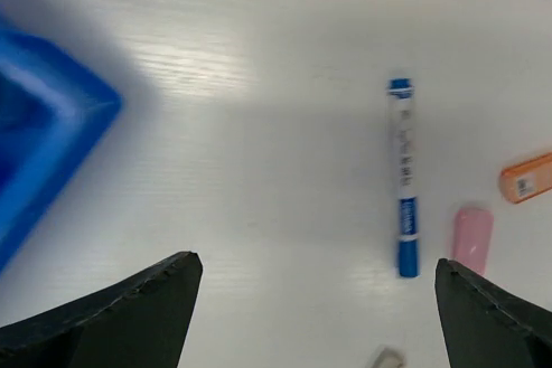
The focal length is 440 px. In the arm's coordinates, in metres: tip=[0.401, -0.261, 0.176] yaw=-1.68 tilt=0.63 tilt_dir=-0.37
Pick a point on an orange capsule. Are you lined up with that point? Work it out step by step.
Orange capsule: pixel (525, 179)
Spot straight below the gripper: (281, 176)
Offset right in the picture ≈ 0.172 m
Offset up in the picture ≈ -0.003 m
Picture right, in the arm's axes = (cos(yaw), sin(yaw)) = (cos(-1.68), sin(-1.68)) = (-0.109, -0.994)
Picture up, in the arm's axes = (-sin(yaw), cos(yaw)) = (0.994, -0.109)
Move = offset right × picture right + offset up × picture up = 0.172 × (-0.109, -0.994) + (-0.003) × (0.994, -0.109) = (-0.022, -0.171) m
Target = tip + move = (0.401, -0.261) + (-0.022, -0.171) = (0.379, -0.432) m
Distance to move = √((-0.022)² + (-0.171)²) = 0.172 m
Lined up (within 0.02 m)? 0.172 ≥ 0.02, so no
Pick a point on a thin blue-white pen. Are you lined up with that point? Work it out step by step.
Thin blue-white pen: pixel (401, 92)
Spot straight below the gripper: (281, 176)
Offset right in the picture ≈ 0.077 m
Offset up in the picture ≈ 0.057 m
Picture right, in the arm's axes = (cos(yaw), sin(yaw)) = (cos(-1.68), sin(-1.68)) = (-0.109, -0.994)
Picture up, in the arm's axes = (-sin(yaw), cos(yaw)) = (0.994, -0.109)
Move = offset right × picture right + offset up × picture up = 0.077 × (-0.109, -0.994) + 0.057 × (0.994, -0.109) = (0.048, -0.083) m
Target = tip + move = (0.401, -0.261) + (0.048, -0.083) = (0.449, -0.344) m
Distance to move = √(0.048² + (-0.083)²) = 0.096 m
Lined up (within 0.02 m)? 0.096 ≥ 0.02, so no
